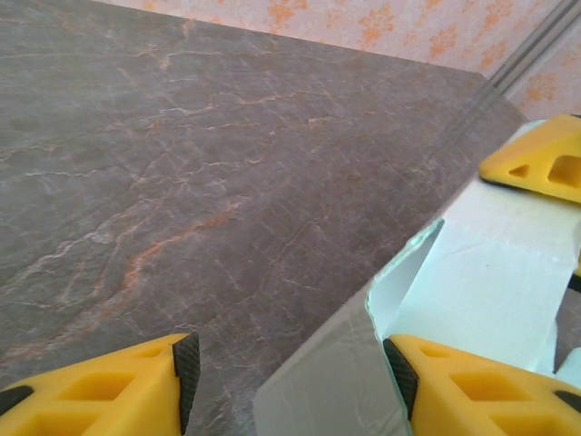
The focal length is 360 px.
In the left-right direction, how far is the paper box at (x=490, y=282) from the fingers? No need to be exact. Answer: 6 cm to the right.
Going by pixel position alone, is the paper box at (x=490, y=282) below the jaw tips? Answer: No.
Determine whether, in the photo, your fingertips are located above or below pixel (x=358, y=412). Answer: Above.
